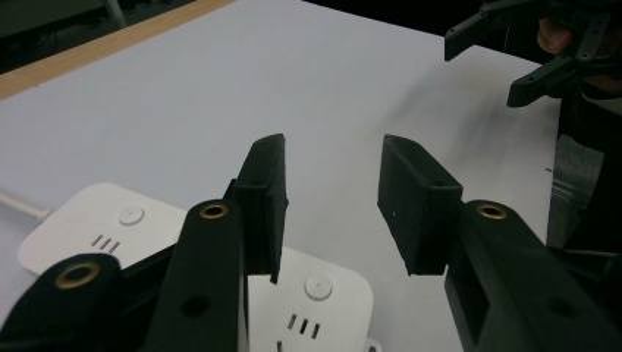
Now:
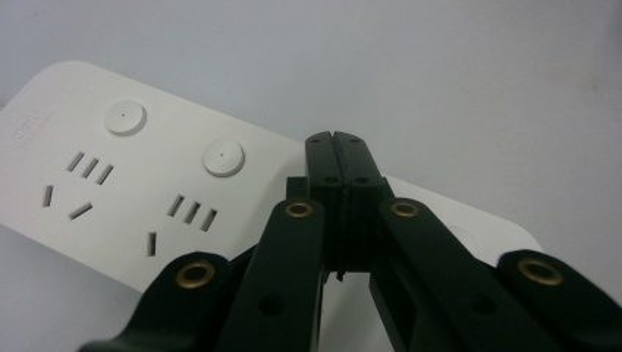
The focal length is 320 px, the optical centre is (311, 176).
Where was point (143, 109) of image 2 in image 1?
[142, 210]
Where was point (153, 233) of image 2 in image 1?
moved
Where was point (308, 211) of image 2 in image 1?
on the gripper
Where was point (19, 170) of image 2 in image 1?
[61, 246]
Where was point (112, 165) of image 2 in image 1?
[119, 241]
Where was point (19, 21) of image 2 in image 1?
[67, 159]
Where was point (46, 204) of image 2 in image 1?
hidden
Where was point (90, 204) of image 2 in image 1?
hidden
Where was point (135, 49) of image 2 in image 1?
[140, 174]
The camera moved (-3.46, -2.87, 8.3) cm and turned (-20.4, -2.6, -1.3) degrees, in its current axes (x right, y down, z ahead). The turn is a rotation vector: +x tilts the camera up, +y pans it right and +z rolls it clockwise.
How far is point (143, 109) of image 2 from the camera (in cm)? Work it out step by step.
In image 1: (142, 210)
Lens distortion: small
With the camera's turn undone = (142, 210) rotated by (20.4, 2.6, 1.3) degrees = (156, 91)
Disparity in y = 91 − 109 = -18 px
Pixels from centre = 91 − 176 = -85 px
Depth = (focal length × move down − pixels from centre × move ahead) / disparity = (320 × (-2.87) − (-85) × 8.3) / (-18) = (-918.4 − (-705.5)) / (-18) = -212.9 / (-18) = 11.8 cm
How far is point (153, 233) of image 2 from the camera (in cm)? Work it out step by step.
In image 1: it moved, so can't triangulate
Depth ≈ 10.7 cm
